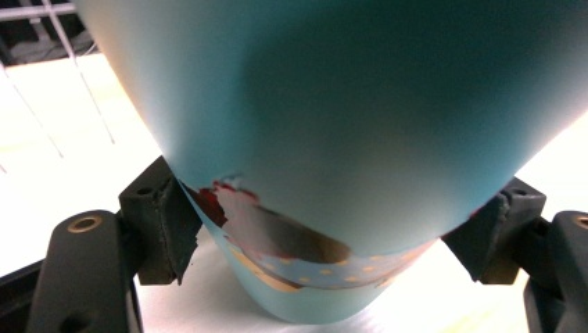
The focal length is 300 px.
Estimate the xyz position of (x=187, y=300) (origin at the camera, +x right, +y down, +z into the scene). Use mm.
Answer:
(-51, 64, 143)

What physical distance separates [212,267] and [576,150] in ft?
0.94

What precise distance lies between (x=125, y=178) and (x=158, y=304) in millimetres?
89

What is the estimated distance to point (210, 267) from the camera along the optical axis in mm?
155

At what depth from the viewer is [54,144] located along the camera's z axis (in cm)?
20.8

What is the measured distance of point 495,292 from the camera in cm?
15.5

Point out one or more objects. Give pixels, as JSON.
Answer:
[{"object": "light blue paper cup", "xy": [333, 151]}]

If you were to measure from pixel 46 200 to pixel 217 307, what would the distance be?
0.12 meters

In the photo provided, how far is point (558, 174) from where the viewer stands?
21.7 centimetres

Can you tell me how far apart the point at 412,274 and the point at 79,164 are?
0.709 ft

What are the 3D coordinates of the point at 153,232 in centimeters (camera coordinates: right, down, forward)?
(-3.6, 1.7, 7.6)

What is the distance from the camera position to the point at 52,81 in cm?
26.4

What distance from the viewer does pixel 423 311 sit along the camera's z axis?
145mm

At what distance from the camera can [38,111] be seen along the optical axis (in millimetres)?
233

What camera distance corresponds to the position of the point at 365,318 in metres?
0.14

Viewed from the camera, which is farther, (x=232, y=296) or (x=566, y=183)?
(x=566, y=183)
